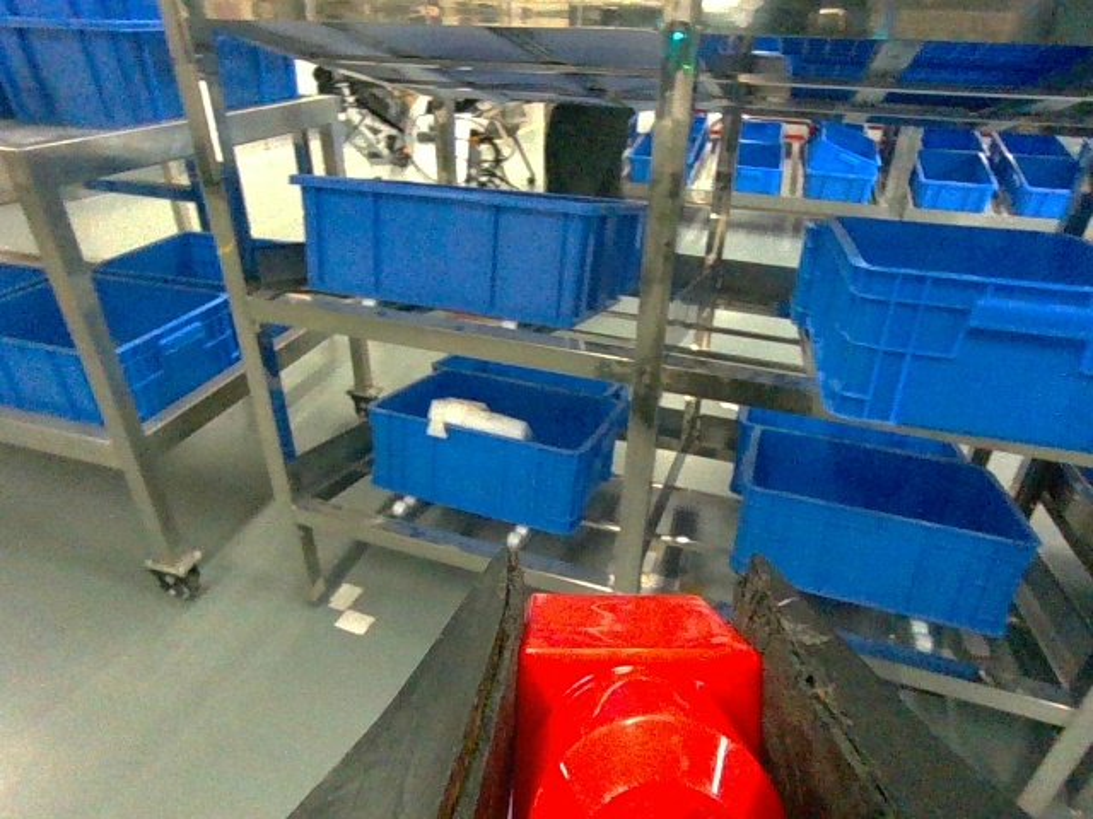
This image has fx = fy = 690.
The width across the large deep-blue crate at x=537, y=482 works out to 45.7 cm.
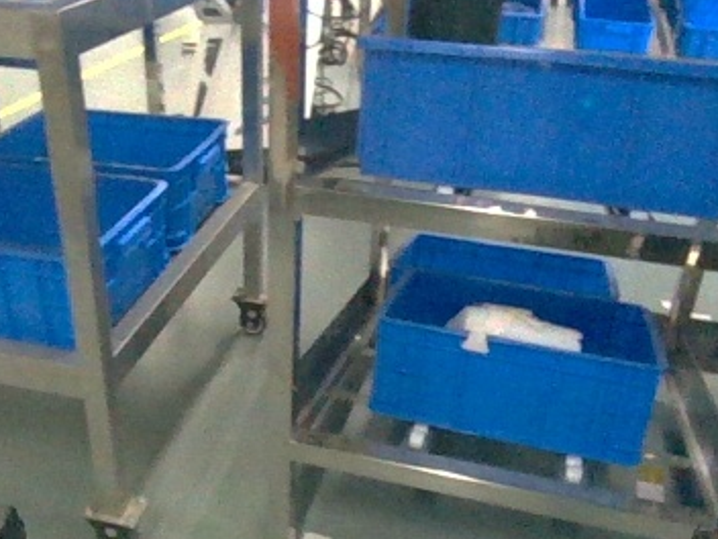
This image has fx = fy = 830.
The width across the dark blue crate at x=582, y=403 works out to 40.9 cm.
